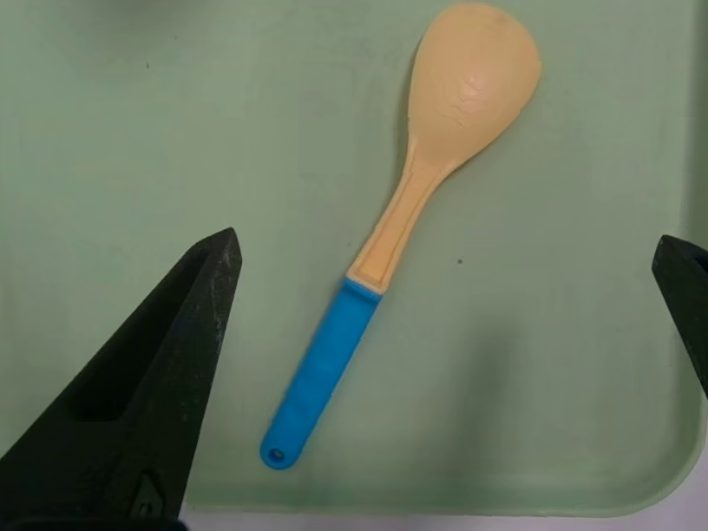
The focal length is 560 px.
- I want to know how far the surface at <104, 518> is from the camera. Answer in centimetres. Number only.
= 6.6
- Say the depth of the surface at <282, 307>. Answer in centimetres. Number only.
= 20.7
- camera to the surface at <698, 258> distance pls
Answer in centimetres. Number only.
= 10.2
- More than 39 cm between the camera and the surface at <95, 22>? True or false?
= False.
- What distance is the spoon @ <409, 203> from the camera at? Answer in centimetres. Number only.
= 18.8
- How far away does the surface at <521, 68> sit from the point where this was shot? Answer in centimetres. Number only.
= 18.5
- The surface at <651, 219> is how far from the camera? Answer in centimetres. Number only.
= 18.9
- Let me check the distance from the surface at <282, 307> to the spoon @ <409, 203>. Answer in centimetres. Number only.
= 6.0
